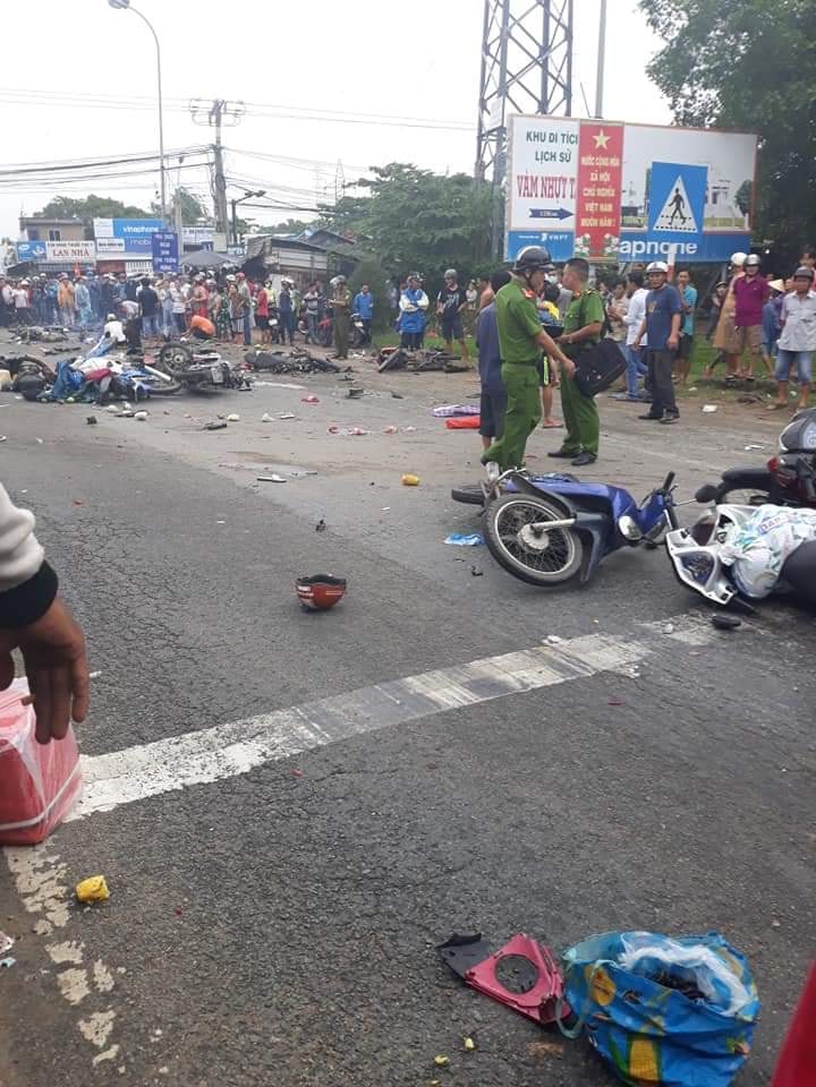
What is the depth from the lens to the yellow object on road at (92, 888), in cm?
277.0
